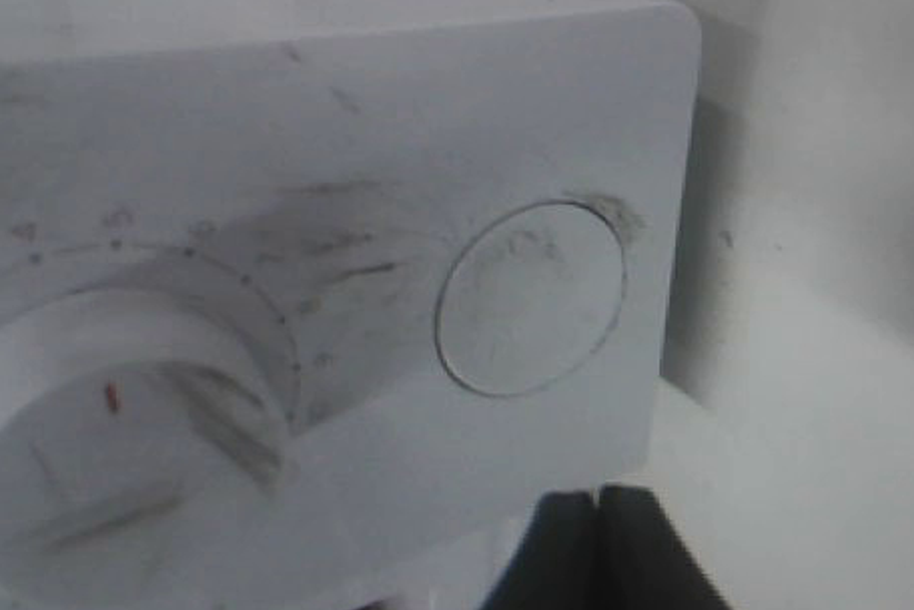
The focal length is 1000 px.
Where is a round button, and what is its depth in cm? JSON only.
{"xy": [532, 295], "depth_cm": 15.8}
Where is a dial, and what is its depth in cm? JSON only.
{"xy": [99, 444], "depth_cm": 11.2}
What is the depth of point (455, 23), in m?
0.13
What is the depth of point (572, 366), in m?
0.17
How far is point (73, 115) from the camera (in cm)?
11.0
